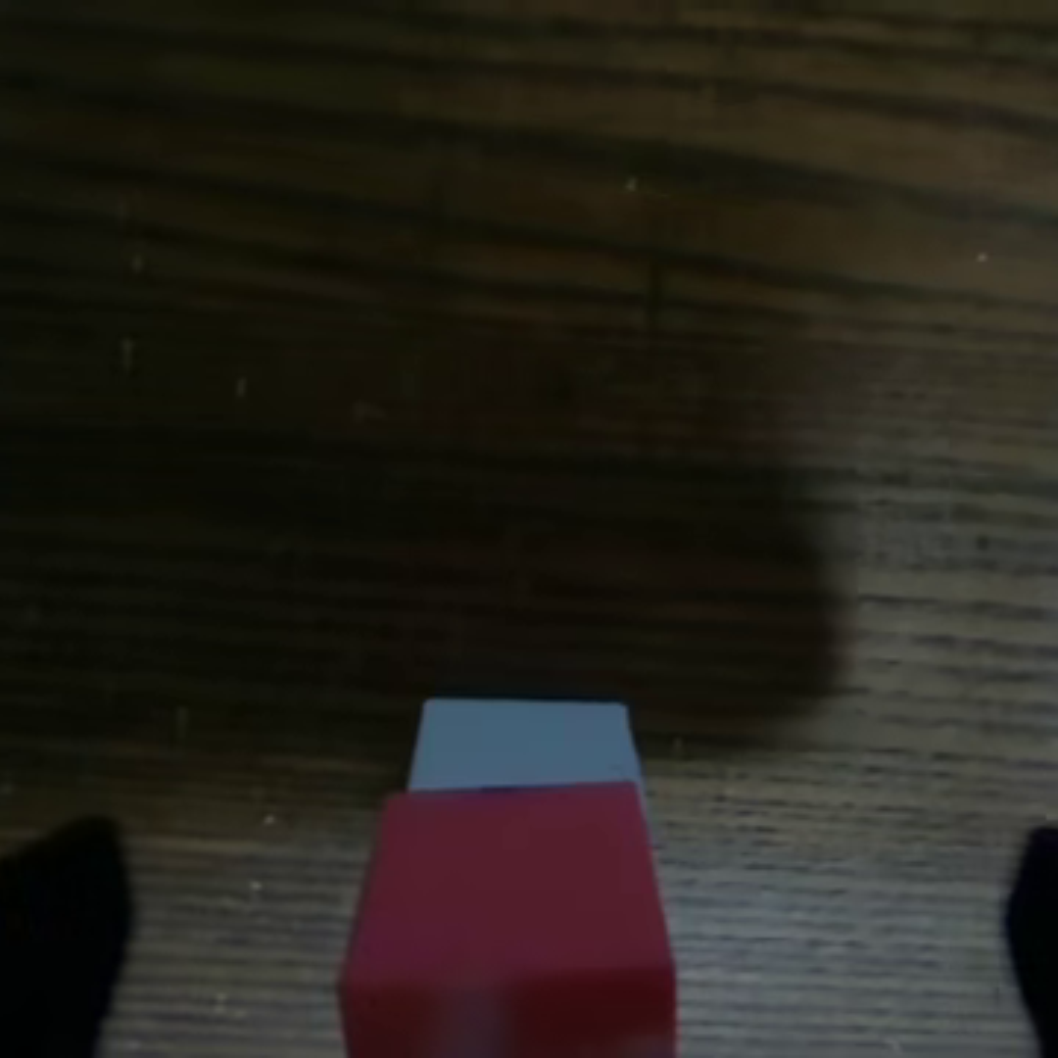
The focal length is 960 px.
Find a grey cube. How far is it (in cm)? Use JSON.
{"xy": [524, 745], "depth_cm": 11.2}
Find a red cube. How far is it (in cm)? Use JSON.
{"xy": [506, 936], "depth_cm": 7.7}
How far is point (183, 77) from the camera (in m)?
0.101
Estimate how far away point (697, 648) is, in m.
0.121
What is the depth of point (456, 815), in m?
0.094
